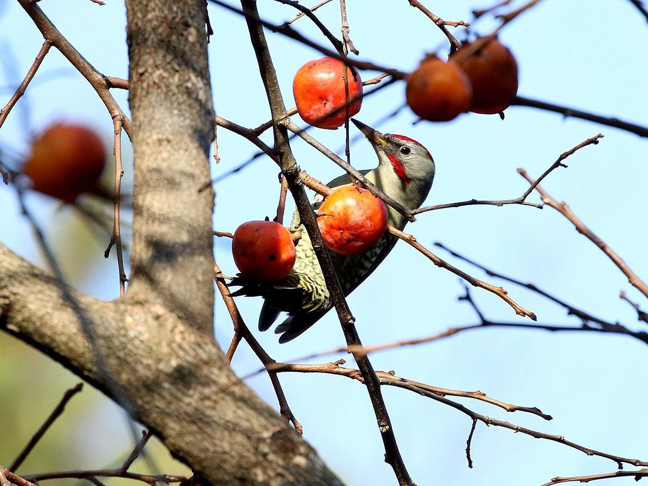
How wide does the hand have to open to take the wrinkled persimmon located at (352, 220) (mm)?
about 52 millimetres

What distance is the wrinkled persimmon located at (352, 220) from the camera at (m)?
about 0.977 metres

